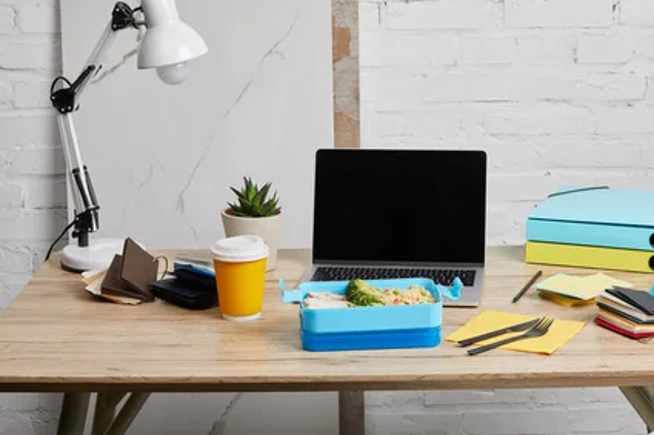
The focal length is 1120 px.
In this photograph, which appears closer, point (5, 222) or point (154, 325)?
point (154, 325)

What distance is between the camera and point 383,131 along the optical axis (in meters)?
2.89

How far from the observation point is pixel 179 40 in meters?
2.08

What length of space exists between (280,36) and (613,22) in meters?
0.84

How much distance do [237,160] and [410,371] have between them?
4.13ft

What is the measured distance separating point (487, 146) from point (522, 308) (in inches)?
37.3

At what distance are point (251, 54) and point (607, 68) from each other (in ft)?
2.97

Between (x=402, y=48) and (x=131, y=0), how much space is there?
0.69m

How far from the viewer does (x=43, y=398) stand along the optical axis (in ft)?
10.0

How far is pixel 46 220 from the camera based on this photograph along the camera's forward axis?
295 cm

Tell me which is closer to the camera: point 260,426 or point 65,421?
point 65,421

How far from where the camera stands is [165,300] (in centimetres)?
209

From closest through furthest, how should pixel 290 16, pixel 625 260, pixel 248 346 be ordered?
pixel 248 346 < pixel 625 260 < pixel 290 16

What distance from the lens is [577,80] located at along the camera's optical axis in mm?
2855

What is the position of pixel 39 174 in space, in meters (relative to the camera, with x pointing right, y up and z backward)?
(-0.74, 0.11, -2.92)

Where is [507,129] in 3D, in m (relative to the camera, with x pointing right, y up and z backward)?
(0.46, 0.23, -2.88)

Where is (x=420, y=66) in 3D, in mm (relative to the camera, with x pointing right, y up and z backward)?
(240, 385, -2855)

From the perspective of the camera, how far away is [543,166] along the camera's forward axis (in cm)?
290

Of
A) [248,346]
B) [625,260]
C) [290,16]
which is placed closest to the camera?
[248,346]

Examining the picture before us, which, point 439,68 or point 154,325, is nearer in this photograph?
point 154,325

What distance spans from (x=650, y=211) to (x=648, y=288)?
22 cm

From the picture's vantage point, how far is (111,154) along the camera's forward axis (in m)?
2.87

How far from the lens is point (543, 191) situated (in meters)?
2.92
